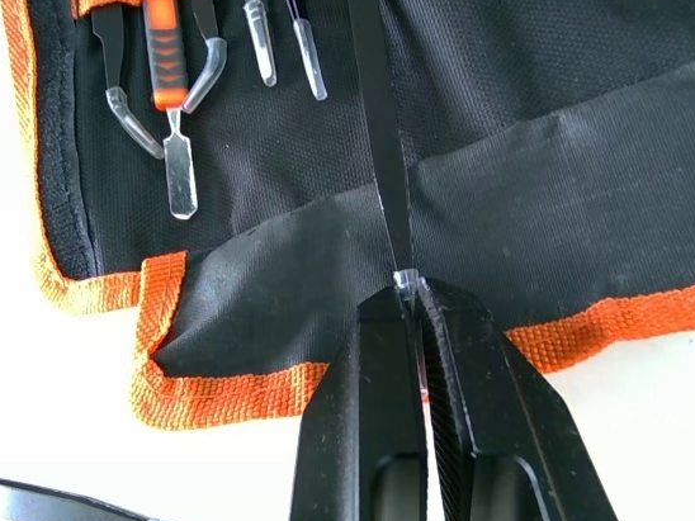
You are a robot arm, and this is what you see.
(1) Tell me which of pixel [313, 268] and pixel [0, 115] sits nearer to the lens. Use a full sentence.
Solution: Between pixel [313, 268] and pixel [0, 115], the lens is nearest to pixel [313, 268].
(2) What is the distance between the camera and pixel [662, 126] (millimeters)? Use a full sentence.
Solution: In this image, the depth of pixel [662, 126] is roughly 100 mm.
(3) How much distance separates the camera from pixel [199, 354] (millimeters)? Use a full sentence.
Solution: The estimated depth of pixel [199, 354] from the camera is 118 mm.
(4) Next, the distance between pixel [439, 320] and pixel [199, 354]. Measure in millimeters. Use a full sentence.
Solution: Pixel [439, 320] and pixel [199, 354] are 64 mm apart.
